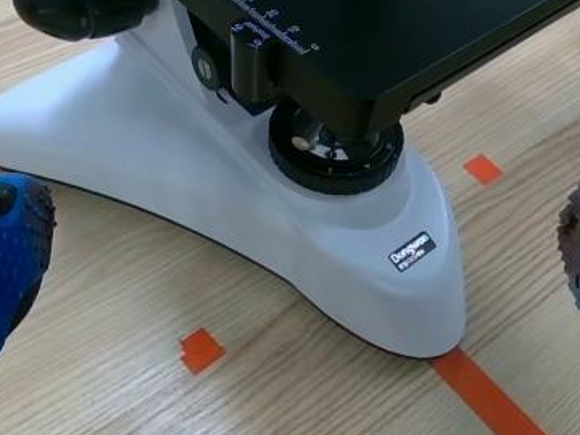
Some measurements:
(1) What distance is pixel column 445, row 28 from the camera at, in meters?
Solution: ~0.204 meters
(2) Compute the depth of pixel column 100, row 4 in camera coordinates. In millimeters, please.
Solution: ~279 millimeters
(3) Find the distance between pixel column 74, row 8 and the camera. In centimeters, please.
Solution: ~27.7 centimeters
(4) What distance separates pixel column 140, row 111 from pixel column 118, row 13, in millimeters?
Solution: ~72 millimeters
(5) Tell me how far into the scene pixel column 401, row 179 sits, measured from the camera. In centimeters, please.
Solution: ~31.1 centimeters
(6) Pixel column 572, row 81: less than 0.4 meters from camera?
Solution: no
